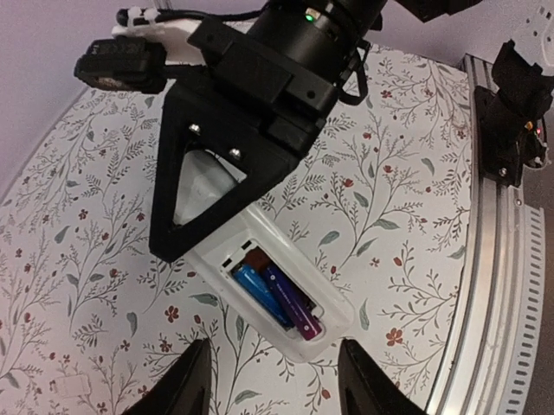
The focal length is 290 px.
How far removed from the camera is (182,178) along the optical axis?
142 mm

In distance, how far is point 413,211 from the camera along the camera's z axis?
0.317m

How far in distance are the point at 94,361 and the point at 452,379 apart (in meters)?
0.384

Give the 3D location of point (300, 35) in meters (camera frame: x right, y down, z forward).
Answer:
(0.012, -0.080, 0.125)

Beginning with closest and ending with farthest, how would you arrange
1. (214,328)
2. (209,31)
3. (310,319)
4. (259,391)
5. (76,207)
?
(209,31), (310,319), (259,391), (214,328), (76,207)

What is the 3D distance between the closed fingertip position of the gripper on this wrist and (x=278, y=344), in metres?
0.064

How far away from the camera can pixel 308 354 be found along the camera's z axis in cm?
15.0

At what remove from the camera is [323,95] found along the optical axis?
0.341ft

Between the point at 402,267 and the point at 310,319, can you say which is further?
the point at 402,267

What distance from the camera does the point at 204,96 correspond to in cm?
11.9

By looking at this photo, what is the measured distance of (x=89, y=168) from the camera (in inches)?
15.48

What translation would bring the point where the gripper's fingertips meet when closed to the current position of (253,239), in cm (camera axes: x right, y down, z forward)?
(-1.1, -3.5, 5.2)

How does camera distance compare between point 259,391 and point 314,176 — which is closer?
point 259,391

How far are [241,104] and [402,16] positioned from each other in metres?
0.538

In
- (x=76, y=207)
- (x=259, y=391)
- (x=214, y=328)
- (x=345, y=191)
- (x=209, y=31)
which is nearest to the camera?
(x=209, y=31)

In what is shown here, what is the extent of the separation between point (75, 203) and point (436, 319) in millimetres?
482

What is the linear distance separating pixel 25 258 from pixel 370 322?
47.2 cm

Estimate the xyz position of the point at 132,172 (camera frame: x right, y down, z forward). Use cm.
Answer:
(-19.9, -4.3, 37.9)

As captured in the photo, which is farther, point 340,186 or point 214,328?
point 340,186

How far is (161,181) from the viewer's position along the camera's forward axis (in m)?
0.131

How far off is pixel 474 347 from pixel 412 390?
8.2cm

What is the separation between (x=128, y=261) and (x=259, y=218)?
0.800 feet

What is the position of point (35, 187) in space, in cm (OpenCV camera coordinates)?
(-40.9, -2.8, 39.1)

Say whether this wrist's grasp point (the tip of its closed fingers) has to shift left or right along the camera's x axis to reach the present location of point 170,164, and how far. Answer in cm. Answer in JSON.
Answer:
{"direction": "left", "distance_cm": 4.7}

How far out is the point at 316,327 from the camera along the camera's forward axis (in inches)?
5.65

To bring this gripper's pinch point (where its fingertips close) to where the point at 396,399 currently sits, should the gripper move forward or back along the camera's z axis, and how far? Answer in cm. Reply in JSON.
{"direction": "back", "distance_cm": 3.5}

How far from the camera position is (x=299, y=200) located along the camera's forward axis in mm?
336
